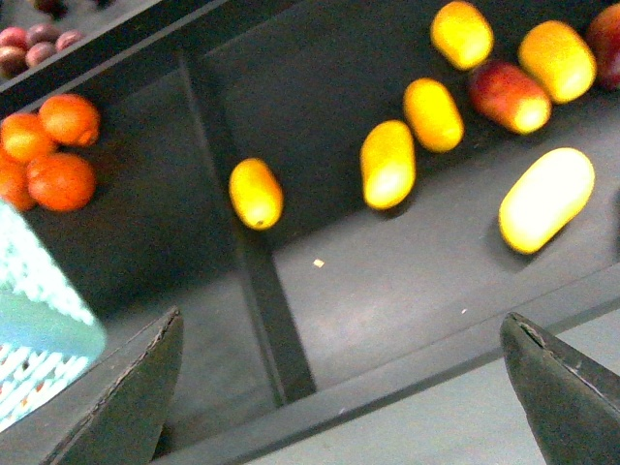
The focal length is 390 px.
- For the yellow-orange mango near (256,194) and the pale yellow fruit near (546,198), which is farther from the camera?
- the yellow-orange mango
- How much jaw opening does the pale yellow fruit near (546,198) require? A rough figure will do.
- 67mm
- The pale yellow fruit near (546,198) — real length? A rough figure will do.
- 118mm
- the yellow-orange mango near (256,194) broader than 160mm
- no
